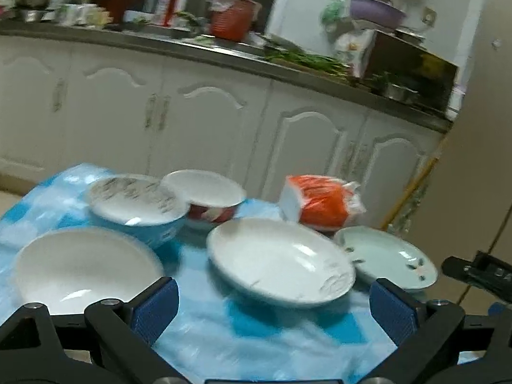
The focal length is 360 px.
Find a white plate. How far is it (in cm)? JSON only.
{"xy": [283, 262], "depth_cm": 43.3}
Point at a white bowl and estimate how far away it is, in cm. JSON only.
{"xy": [209, 186], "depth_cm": 48.1}
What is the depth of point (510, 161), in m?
0.714
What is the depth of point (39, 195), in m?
0.385
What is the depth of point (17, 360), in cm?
5.6
